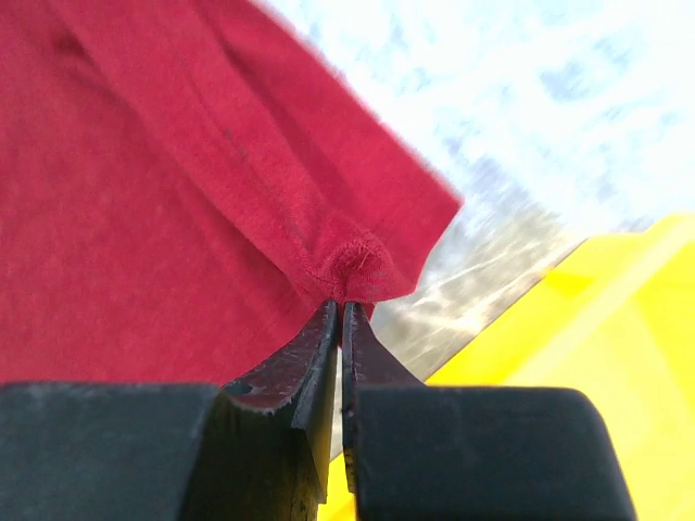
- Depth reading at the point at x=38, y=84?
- approximately 16.8 cm
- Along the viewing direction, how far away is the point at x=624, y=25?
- approximately 24.7 cm
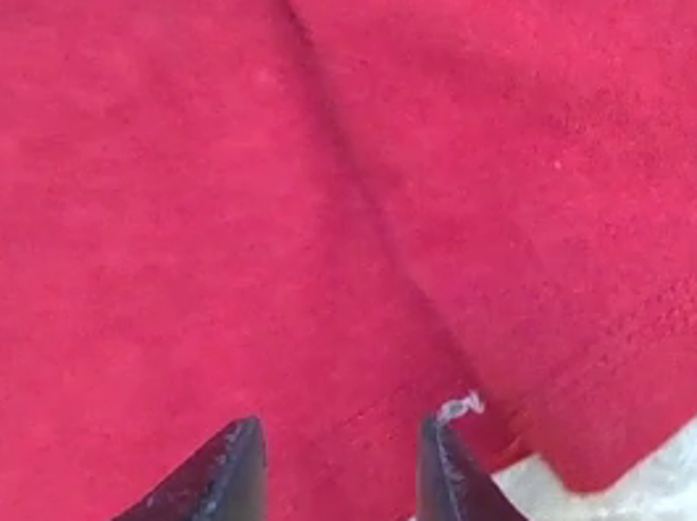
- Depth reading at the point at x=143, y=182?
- approximately 19.3 cm
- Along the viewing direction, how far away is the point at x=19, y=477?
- approximately 20.5 cm
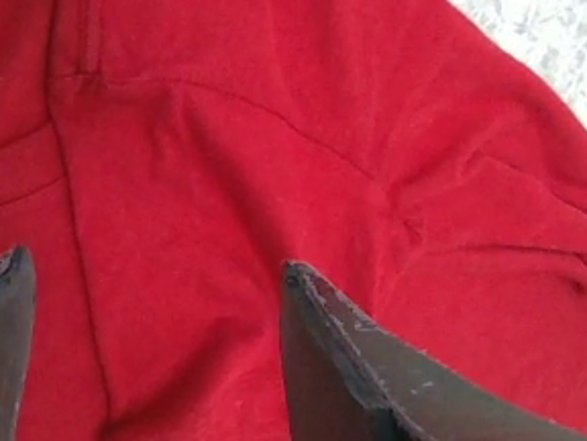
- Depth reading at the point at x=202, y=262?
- approximately 32.5 cm
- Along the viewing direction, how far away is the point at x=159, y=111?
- approximately 28.7 cm
